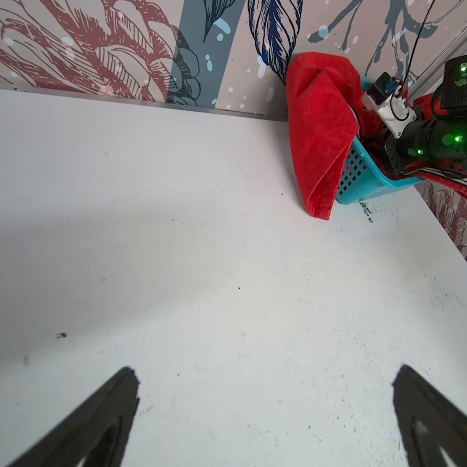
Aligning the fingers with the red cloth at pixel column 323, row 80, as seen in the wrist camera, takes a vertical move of 9.7 cm up.
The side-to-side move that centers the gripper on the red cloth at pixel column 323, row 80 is 10.0 cm to the right.
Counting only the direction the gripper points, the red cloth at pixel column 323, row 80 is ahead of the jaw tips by 40.2 cm.
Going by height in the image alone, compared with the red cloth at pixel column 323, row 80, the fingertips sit lower.
